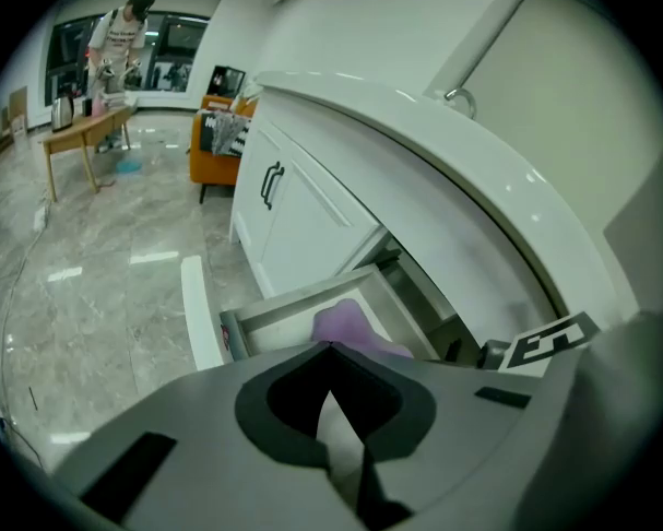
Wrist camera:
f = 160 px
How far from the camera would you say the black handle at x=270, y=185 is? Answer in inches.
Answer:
Depth: 14.4 inches.
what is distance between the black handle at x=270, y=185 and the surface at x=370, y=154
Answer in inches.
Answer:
10.7 inches
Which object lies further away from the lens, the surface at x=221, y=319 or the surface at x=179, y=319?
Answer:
That's the surface at x=179, y=319.
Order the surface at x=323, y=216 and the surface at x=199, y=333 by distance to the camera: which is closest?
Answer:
It's the surface at x=199, y=333.
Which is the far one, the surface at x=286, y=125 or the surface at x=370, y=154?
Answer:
That's the surface at x=286, y=125.
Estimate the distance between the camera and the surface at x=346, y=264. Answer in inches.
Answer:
10.7 inches from the camera.
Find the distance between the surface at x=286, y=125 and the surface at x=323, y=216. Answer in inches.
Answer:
That's roughly 10.2 inches.
